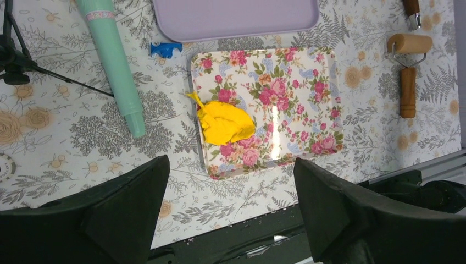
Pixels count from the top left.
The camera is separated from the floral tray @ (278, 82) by 44.3 cm.
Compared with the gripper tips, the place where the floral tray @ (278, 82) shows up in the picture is higher.
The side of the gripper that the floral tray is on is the right.
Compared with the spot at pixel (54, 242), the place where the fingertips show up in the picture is higher.
